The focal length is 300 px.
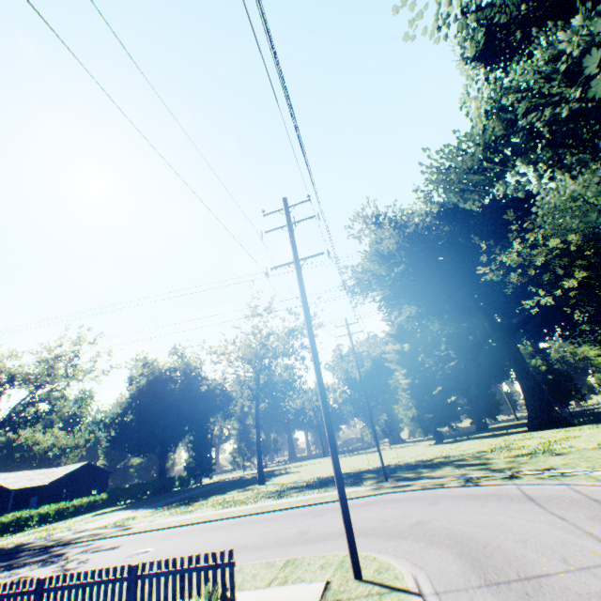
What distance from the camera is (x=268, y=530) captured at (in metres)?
13.4

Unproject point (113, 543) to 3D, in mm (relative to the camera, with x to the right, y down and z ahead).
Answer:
(-10618, 13758, 17031)

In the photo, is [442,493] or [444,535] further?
[442,493]

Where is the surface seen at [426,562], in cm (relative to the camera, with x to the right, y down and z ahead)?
(309, 641, 736)

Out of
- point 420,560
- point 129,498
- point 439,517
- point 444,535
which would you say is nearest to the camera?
point 420,560

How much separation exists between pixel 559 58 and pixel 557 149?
5.19m

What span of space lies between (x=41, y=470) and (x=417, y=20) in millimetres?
67027

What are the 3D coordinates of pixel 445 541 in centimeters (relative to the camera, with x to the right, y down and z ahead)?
(405, 673, 839)

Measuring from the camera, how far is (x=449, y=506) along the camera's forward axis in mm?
11719

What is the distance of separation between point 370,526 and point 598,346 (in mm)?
62759

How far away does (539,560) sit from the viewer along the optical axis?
6.48 meters

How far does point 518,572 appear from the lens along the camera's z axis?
243 inches

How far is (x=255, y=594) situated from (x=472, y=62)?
23.1 metres

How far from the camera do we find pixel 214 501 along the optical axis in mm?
26984

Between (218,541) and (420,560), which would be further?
(218,541)

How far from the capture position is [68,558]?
15.3 meters

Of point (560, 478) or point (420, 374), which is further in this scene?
point (420, 374)

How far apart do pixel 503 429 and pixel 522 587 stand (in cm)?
5697

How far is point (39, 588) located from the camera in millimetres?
7105

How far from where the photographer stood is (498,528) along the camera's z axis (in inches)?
340

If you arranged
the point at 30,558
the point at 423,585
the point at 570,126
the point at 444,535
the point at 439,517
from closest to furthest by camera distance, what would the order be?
the point at 423,585 → the point at 444,535 → the point at 439,517 → the point at 570,126 → the point at 30,558

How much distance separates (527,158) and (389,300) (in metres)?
20.1

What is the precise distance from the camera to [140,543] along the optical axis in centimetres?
1566
